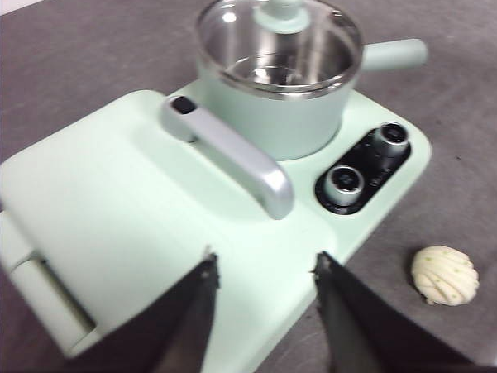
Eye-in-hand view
Prompt: After rotating the image 360 degrees, does the smooth cream-white bun appear to the left of the silver handle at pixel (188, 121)?
Response: No.

Prompt: Which direction, left or right as seen in the image, should the smooth cream-white bun be nudged to get it farther from the silver handle?
Response: Right.

Prompt: Picture a shutter sliding down over the image from the top. Which gets covered first: the silver handle or the smooth cream-white bun?
Response: The silver handle.

